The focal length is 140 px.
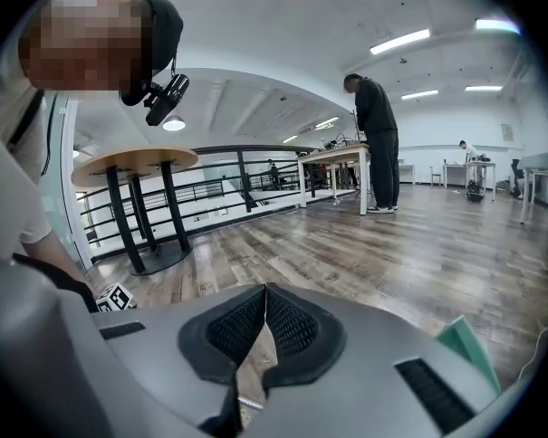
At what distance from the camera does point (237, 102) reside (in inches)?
157.91

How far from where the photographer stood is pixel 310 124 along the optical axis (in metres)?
5.632

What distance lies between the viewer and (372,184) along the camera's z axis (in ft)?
4.519

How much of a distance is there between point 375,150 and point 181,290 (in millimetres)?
1992

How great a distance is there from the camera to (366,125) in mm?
1184

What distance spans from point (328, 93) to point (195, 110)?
15.197ft

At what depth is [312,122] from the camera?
551.1 cm

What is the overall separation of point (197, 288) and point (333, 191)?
2.672m

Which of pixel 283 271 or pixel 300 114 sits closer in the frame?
pixel 283 271

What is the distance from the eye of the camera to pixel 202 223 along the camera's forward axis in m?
1.552

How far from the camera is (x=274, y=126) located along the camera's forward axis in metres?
5.973

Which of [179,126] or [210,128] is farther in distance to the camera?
[210,128]

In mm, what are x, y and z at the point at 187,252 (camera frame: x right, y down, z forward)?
(-677, 273, 960)

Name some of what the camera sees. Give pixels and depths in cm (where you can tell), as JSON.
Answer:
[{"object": "round table", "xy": [132, 163]}, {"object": "pan", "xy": [468, 348]}, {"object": "standing person", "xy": [378, 139], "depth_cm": 113.0}]

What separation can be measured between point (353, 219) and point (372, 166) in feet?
2.122

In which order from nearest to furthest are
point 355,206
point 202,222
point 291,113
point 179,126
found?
point 202,222, point 355,206, point 179,126, point 291,113

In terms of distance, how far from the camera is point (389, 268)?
54.4cm

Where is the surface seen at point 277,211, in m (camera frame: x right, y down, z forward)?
(0.052, -0.110, 1.965)
